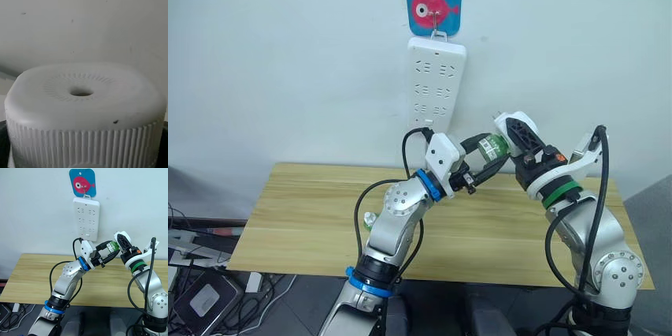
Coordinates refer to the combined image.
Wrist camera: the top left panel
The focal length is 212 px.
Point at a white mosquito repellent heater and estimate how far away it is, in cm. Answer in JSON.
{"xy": [84, 130], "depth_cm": 6.4}
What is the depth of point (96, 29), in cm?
19.5
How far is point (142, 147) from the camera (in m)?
0.067
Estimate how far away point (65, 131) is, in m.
0.065
